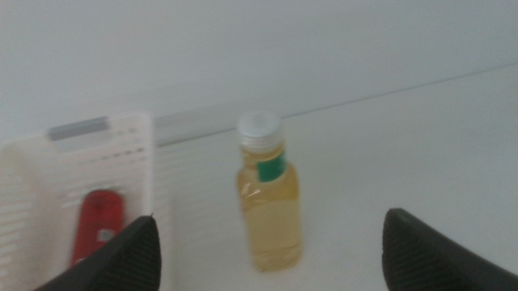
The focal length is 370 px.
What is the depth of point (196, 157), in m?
0.601
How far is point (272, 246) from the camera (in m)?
0.393
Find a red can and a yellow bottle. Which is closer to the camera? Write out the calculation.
Red can: pixel (96, 228), depth ≈ 44.9 cm
Yellow bottle: pixel (269, 205), depth ≈ 34.1 cm
Comparison: 34.1 < 44.9
Answer: yellow bottle
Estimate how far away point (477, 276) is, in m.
0.077
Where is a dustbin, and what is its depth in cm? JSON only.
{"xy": [121, 153], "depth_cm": 48.1}
